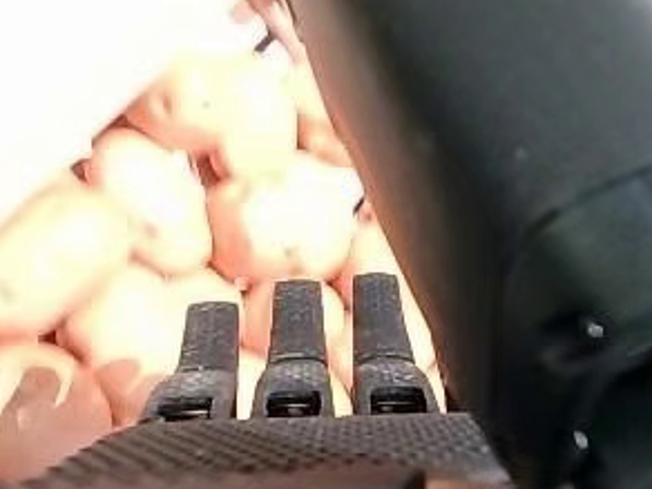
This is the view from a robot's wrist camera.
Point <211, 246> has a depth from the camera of 14.3 in.
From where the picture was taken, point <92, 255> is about 11.4 in away.
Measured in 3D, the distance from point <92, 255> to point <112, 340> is 1.4 in.
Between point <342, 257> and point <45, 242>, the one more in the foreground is point <45, 242>.
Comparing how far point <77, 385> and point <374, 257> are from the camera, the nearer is point <77, 385>.
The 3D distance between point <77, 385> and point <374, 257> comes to 7.9 in.
